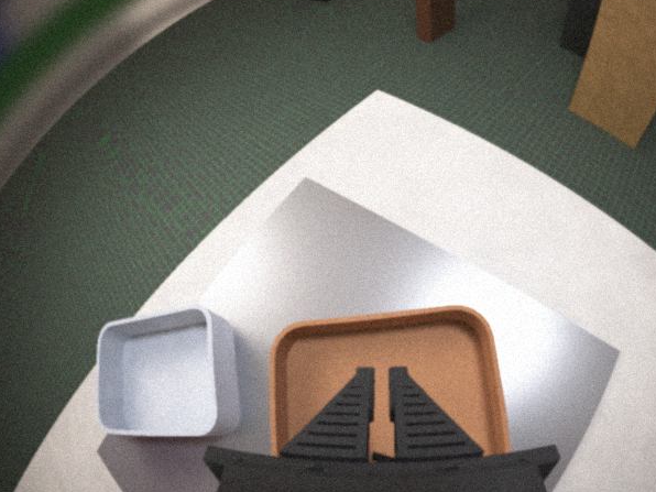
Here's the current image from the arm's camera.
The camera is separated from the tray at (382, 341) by 0.231 meters.
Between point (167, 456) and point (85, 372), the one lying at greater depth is point (85, 372).
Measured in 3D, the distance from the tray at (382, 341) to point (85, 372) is 1.651 meters.
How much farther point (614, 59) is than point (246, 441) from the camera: 0.655 meters.
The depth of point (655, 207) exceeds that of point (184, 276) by 0.619 meters.
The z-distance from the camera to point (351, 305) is 0.253 meters.
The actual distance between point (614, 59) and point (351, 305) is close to 1.559 meters.
